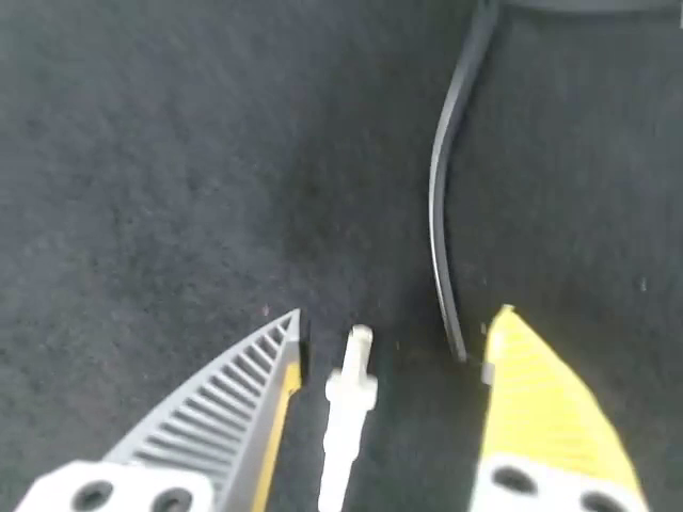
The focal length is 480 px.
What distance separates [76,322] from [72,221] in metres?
0.039

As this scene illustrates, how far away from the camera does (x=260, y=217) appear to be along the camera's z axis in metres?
0.176

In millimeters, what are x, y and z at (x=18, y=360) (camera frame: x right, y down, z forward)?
(-127, 41, 190)

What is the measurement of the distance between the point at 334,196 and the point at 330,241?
1.6 cm

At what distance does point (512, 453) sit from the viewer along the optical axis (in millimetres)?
84

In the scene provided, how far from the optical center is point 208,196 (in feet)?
0.584

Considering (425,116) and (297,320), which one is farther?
(425,116)

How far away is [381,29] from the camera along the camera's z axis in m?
0.170

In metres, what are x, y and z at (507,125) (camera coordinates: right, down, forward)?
(0.057, -0.044, 0.164)

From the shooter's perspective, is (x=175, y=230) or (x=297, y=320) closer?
(x=297, y=320)

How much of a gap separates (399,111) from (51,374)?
0.544 feet

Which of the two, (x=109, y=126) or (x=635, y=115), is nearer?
(x=635, y=115)

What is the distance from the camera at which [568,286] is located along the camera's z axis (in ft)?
0.531

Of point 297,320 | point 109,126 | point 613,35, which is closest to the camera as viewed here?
point 297,320

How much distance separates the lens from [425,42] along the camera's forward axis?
0.168 meters

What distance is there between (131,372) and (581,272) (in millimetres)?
166

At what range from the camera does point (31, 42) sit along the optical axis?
0.187 metres

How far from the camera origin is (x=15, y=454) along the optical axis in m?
0.191

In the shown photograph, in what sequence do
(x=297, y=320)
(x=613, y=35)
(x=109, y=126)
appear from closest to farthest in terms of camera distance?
(x=297, y=320)
(x=613, y=35)
(x=109, y=126)

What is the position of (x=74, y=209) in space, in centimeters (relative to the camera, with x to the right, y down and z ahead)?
(-10.2, -1.7, 18.5)

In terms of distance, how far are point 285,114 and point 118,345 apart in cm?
10.7

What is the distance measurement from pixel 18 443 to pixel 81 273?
74 millimetres

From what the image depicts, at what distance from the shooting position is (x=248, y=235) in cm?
17.7
